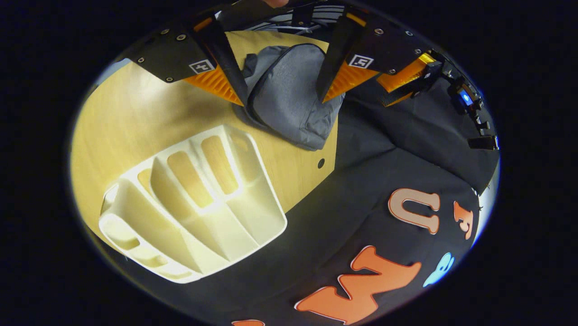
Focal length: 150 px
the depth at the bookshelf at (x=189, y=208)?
28.9 cm.
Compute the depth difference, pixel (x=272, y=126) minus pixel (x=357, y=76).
24.8 cm.
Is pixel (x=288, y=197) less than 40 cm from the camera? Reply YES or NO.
NO.
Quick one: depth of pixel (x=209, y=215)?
31.8 cm.
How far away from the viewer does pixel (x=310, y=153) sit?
59.0 cm.
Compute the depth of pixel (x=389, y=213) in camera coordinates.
46.1 cm.
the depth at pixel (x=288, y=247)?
44.2 cm.
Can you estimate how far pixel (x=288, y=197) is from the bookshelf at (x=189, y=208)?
41.1 cm.
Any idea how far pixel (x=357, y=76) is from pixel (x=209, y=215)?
42.5 cm.
